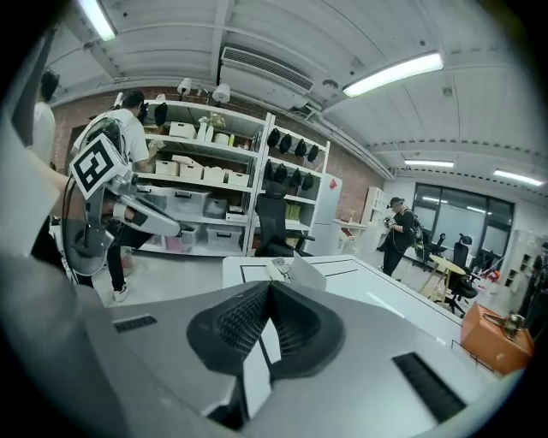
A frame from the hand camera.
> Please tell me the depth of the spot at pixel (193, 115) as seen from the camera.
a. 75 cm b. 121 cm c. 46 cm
b. 121 cm
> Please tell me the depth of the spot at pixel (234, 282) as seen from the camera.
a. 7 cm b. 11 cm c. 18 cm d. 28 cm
d. 28 cm
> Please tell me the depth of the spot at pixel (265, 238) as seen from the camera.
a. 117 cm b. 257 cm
a. 117 cm
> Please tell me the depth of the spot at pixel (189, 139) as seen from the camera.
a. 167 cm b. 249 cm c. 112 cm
c. 112 cm
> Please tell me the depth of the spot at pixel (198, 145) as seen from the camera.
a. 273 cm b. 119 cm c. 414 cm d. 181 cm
b. 119 cm
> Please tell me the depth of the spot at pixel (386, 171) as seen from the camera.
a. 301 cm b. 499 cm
a. 301 cm
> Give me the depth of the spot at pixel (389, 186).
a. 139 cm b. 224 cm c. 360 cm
c. 360 cm
